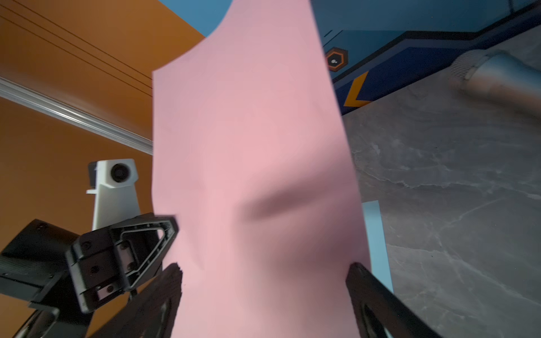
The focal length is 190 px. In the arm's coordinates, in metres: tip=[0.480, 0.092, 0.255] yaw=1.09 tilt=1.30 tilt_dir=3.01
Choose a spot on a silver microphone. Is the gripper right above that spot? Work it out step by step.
Silver microphone: pixel (483, 67)
Where the gripper would land: (431, 304)
Offset right in the picture ≈ 0.157 m
Offset up in the picture ≈ 0.200 m
Picture right, in the arm's axes = (cos(yaw), sin(yaw)) = (cos(1.09), sin(1.09)) = (0.462, 0.887)
Picture up, in the arm's axes = (-sin(yaw), cos(yaw)) = (-0.887, 0.462)
Move = offset right × picture right + offset up × picture up = 0.157 × (0.462, 0.887) + 0.200 × (-0.887, 0.462) = (-0.105, 0.232) m
New position = tip + move = (0.480, 0.092) + (-0.105, 0.232) = (0.375, 0.324) m
Length of the move = √((-0.105)² + 0.232²) = 0.255 m
Lined up (within 0.02 m)? 0.255 ≥ 0.02, so no
